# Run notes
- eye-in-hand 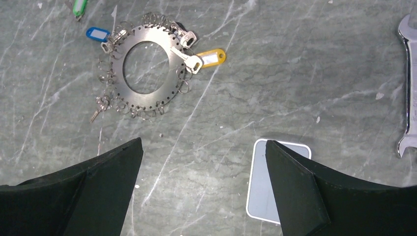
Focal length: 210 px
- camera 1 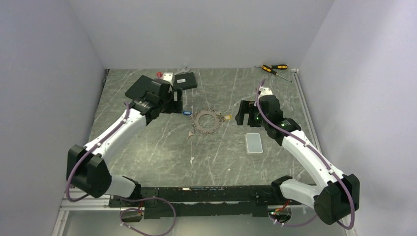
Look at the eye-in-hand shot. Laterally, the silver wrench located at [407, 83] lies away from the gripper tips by 24 cm right.
